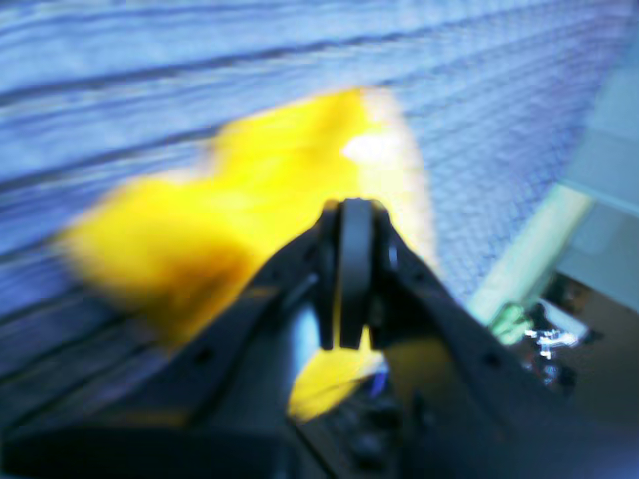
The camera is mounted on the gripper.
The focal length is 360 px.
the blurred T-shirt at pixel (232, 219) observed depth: 20 cm.
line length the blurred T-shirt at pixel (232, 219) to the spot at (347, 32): 12 cm.
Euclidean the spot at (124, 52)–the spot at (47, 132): 4 cm.
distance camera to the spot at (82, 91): 14 cm.
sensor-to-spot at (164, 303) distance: 20 cm.
